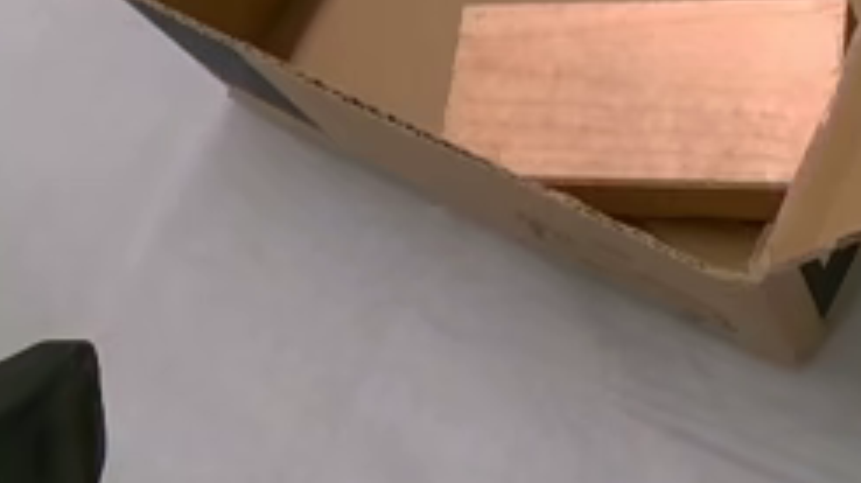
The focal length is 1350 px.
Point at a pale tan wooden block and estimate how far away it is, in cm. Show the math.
Position in the image: (656, 106)
Edge pixels: (647, 1), (647, 215)
Apparent size = 215 - 1 = 214 px
Physical size: about 6.7 cm
Depth = focal length * physical size / apparent size = 1350 * 6.7 / 214 = 42.3 cm
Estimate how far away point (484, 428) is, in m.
0.44
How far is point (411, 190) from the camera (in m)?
0.48
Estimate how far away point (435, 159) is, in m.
0.39
